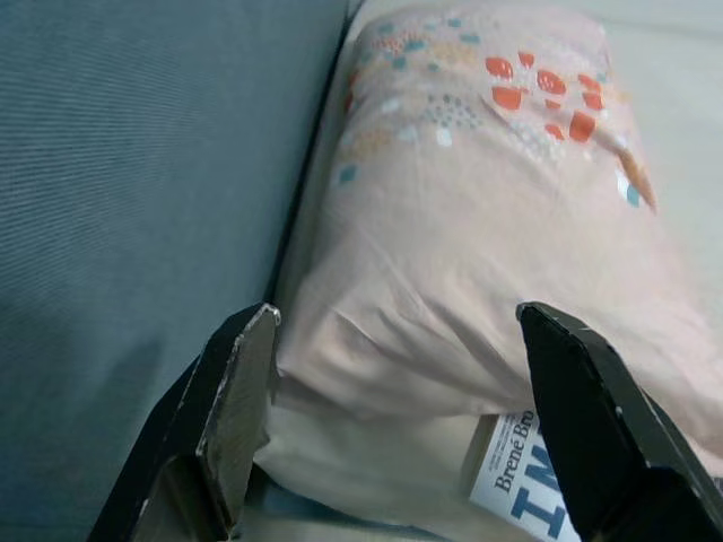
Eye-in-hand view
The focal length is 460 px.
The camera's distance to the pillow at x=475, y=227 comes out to thirty-eight centimetres.
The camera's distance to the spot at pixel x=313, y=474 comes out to forty-one centimetres.
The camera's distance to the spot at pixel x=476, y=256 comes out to thirty-six centimetres.
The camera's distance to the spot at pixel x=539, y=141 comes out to forty-five centimetres.
